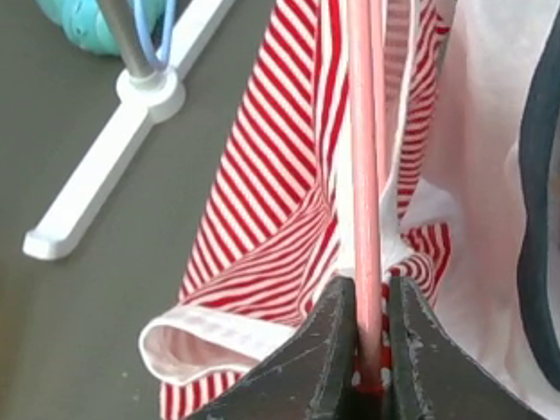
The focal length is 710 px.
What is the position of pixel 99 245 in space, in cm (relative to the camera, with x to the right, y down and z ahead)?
(-15.0, 2.9, 62.7)

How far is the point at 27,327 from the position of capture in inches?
23.61

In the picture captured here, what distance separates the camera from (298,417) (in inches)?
3.11

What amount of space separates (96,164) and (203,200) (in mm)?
100

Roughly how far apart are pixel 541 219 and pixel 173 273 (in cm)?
39.7

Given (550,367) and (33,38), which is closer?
(550,367)

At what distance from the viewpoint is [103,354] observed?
0.576 m

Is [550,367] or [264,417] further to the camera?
[550,367]

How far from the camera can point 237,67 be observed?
70.4 centimetres

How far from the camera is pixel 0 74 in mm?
747

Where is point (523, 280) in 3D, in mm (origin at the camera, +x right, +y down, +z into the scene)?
(95, 28, 266)

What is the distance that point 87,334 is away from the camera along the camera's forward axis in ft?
1.925

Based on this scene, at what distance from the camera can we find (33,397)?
0.569 m

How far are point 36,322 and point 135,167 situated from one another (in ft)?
0.511

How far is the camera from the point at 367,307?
12.1 centimetres

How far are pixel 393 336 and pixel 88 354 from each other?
507 millimetres

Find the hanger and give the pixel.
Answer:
[359,29]
